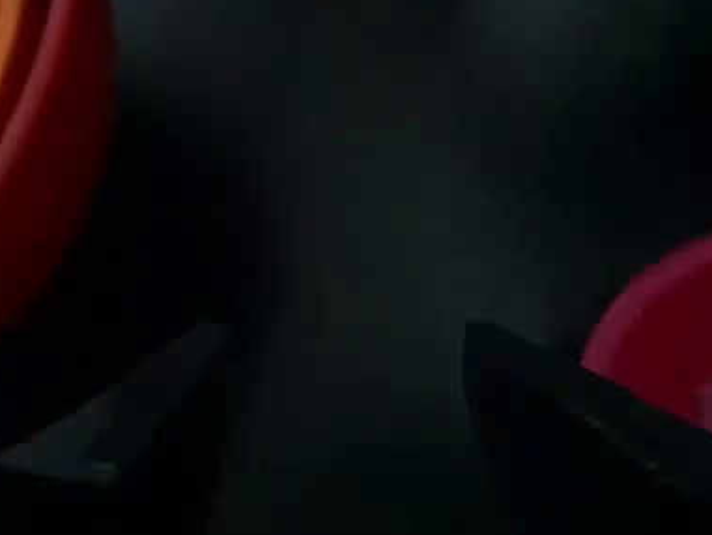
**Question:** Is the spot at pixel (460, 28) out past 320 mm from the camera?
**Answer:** no

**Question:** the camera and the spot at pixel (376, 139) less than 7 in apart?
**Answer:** no

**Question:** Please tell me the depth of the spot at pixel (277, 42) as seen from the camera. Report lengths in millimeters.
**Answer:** Roughly 255 mm from the viewpoint.

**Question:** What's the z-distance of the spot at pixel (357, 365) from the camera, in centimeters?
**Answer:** 21.1 cm.

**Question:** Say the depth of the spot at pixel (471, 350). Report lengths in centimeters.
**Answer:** The depth is 10.6 cm.

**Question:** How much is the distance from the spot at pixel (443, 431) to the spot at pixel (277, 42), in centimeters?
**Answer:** Roughly 17.1 cm.

